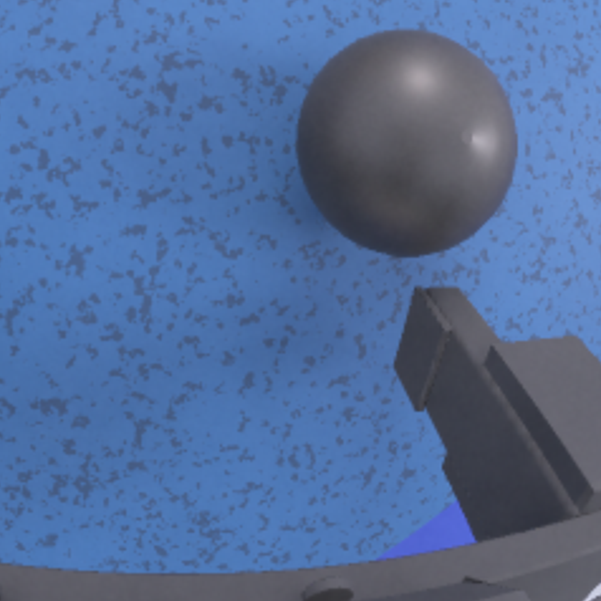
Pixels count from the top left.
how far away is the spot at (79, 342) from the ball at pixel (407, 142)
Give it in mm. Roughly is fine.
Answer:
79 mm
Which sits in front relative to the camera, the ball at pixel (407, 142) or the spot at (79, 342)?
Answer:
The ball at pixel (407, 142)
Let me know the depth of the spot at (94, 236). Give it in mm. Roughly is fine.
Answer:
113 mm
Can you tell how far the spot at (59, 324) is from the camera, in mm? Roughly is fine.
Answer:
115 mm
